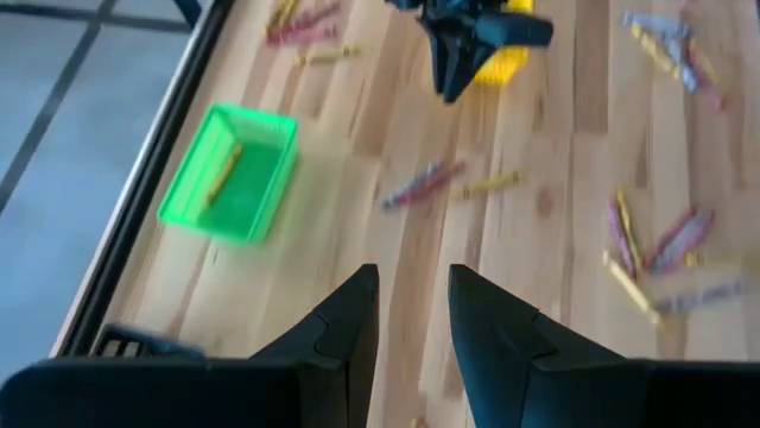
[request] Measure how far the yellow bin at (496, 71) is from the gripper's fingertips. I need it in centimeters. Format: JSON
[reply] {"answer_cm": 42.6}
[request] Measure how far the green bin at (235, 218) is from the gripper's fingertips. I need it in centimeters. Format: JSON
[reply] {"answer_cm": 39.7}
